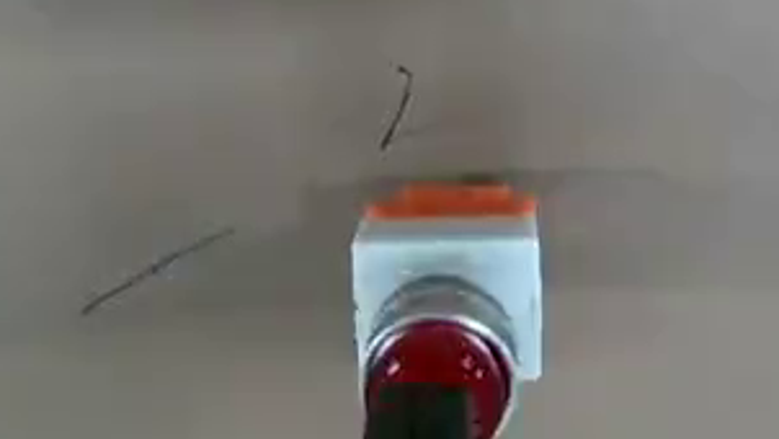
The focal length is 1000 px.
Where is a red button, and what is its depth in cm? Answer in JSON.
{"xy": [444, 355], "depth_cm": 17.1}
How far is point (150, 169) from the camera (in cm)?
24.3
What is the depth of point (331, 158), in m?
0.241
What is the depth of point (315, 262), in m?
0.247
